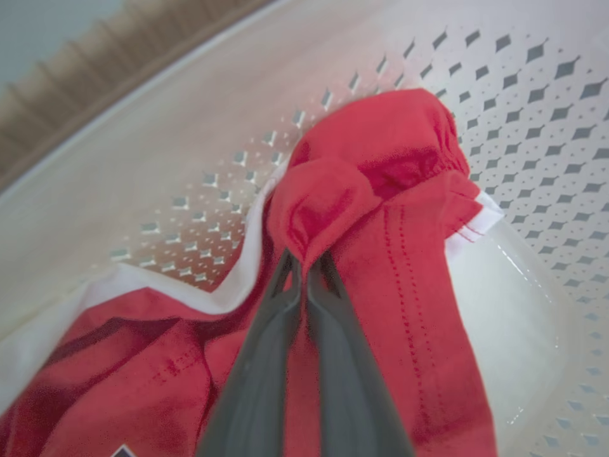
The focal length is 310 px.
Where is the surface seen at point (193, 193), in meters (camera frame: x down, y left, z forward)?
(-0.014, 0.044, 0.122)

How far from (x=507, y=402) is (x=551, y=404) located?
26mm

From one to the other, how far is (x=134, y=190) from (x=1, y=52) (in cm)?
23.9

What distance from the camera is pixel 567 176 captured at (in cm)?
14.2

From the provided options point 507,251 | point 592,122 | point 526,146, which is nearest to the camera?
point 592,122

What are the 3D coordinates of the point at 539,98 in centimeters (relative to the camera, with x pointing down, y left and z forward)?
(-5.6, -10.1, 12.9)

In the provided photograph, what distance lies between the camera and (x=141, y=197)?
10.5 centimetres

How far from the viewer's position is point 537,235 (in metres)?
0.172

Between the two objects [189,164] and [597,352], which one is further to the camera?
[597,352]

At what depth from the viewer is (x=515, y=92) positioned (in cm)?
13.3

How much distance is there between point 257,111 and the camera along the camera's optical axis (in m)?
0.109

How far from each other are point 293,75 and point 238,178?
4.7 cm

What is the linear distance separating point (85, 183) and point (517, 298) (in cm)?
23.8

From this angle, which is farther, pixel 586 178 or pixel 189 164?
pixel 586 178

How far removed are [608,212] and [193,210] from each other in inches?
7.38

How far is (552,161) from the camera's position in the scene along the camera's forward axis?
5.65 inches

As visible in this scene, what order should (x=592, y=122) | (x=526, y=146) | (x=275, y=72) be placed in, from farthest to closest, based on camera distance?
(x=526, y=146) > (x=592, y=122) > (x=275, y=72)

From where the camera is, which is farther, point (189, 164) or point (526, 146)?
point (526, 146)

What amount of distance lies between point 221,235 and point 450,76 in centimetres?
13.0

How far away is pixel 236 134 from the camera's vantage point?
112mm

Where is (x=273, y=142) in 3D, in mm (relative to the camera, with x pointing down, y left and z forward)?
(-35, 12, 127)

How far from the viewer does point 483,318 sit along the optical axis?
200 mm

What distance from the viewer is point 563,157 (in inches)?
5.45
